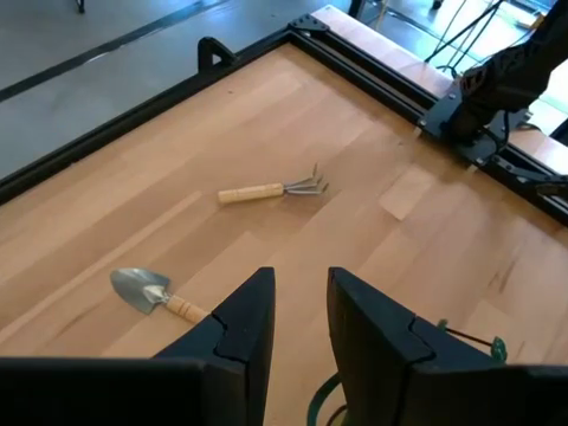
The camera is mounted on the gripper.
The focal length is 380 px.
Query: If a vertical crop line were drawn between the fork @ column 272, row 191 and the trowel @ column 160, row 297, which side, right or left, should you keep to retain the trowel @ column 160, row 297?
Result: Left.
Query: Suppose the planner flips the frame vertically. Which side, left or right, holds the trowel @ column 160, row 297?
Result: Left.
